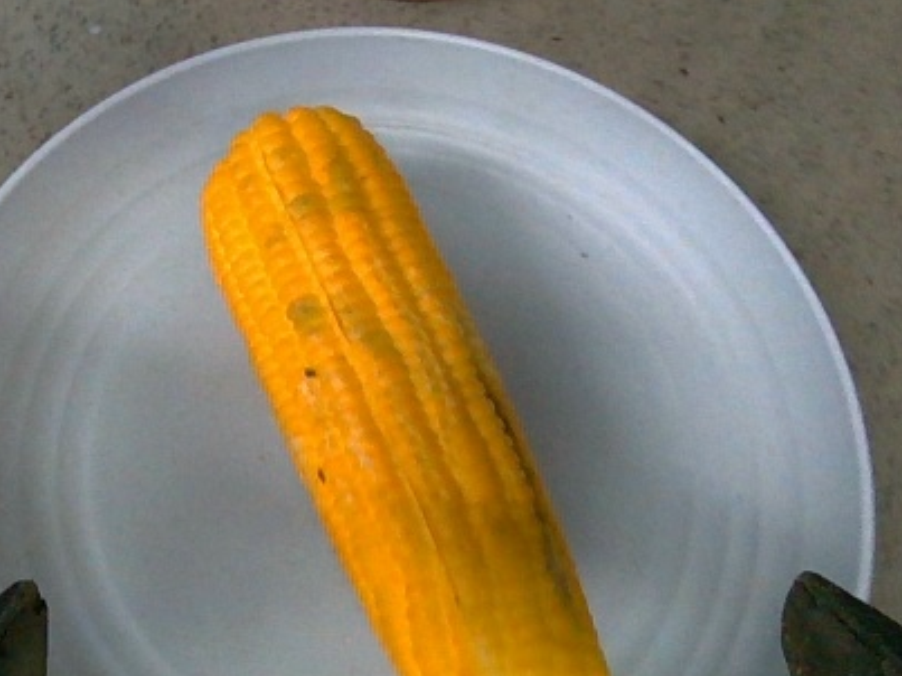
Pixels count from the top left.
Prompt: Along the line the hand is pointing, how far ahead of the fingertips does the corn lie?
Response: Around 7.6 centimeters.

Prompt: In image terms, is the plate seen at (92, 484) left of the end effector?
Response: Yes.

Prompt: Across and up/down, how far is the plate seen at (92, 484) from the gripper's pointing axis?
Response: Left: 6.8 centimeters; down: 5.6 centimeters.

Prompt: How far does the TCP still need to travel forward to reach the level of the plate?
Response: Around 10.1 centimeters.

